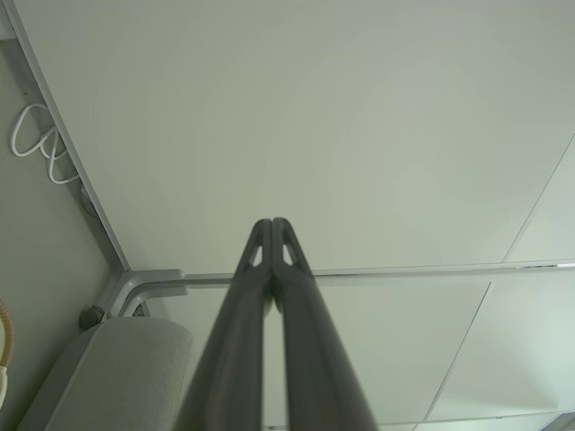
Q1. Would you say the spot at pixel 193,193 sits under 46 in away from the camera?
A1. Yes

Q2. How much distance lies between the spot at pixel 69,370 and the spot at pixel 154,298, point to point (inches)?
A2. ~16.5 in

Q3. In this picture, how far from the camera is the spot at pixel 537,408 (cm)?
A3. ~150.7 cm

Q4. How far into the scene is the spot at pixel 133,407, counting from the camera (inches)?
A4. ~20.8 in

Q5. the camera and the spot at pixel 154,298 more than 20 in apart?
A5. Yes

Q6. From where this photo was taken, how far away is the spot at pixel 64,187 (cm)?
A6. ~73.7 cm

